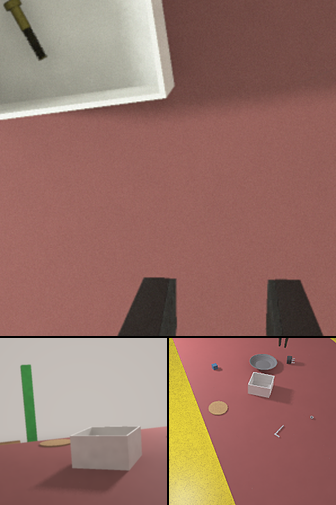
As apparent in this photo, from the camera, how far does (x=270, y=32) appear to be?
0.400 m

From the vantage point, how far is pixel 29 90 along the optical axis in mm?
415

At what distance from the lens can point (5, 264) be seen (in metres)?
0.442

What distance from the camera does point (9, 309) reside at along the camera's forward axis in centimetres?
44.8

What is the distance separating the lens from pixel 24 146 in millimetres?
425

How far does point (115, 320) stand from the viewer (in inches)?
17.48

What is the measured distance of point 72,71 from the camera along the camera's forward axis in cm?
41.0

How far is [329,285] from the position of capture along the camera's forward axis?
1.405 ft

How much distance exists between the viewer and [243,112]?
410 mm
